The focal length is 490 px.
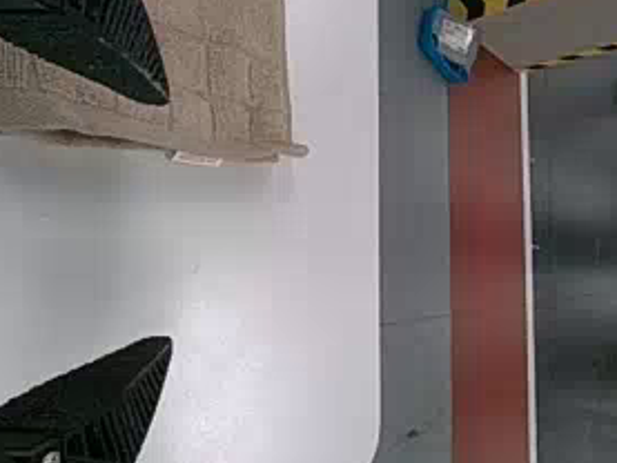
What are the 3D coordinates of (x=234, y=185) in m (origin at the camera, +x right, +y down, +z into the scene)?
(-0.042, -0.027, 0.288)

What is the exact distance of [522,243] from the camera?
102.28 inches

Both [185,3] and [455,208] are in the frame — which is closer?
[185,3]

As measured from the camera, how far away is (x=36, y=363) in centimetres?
21.6

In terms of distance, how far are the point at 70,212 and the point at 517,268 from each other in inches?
104.18

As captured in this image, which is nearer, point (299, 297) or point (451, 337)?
point (299, 297)

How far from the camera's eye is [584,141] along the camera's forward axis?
11.823ft

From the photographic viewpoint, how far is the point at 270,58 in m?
0.307

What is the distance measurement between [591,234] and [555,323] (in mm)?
1092

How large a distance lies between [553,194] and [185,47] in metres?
3.248

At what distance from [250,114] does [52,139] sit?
4.32 inches

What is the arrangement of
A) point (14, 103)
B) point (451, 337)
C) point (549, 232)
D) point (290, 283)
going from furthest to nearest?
point (549, 232) > point (451, 337) > point (290, 283) > point (14, 103)

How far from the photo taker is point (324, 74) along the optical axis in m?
0.343

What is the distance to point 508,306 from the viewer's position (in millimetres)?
2446

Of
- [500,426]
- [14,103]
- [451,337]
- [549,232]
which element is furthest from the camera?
[549,232]

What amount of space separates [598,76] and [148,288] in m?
4.816

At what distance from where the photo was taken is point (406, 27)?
6.107 ft

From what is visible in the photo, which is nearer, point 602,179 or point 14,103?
point 14,103

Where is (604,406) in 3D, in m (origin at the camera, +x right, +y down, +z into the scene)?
(2.333, 1.383, 3.597)

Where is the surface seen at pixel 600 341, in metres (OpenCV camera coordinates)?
(2.304, 0.875, 3.604)

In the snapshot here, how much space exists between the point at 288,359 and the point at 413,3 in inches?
76.25

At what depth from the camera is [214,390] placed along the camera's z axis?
0.273m

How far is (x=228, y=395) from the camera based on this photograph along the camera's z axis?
279mm
